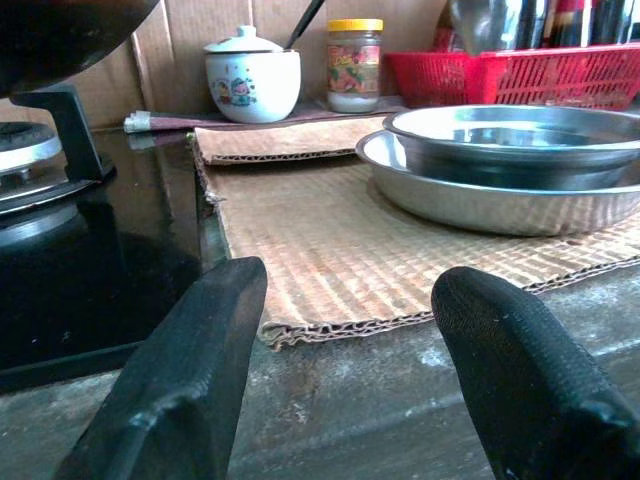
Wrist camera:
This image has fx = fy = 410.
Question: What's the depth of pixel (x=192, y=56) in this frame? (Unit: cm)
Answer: 55.3 centimeters.

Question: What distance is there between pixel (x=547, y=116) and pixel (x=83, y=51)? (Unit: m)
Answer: About 0.299 meters, straight-line.

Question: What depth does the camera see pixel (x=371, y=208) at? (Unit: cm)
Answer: 23.0 centimeters or so.

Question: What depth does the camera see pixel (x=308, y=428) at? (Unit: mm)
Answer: The depth is 111 millimeters.

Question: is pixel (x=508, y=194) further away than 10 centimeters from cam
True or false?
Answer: true

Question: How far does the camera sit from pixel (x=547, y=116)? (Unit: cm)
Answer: Roughly 26.6 centimeters.

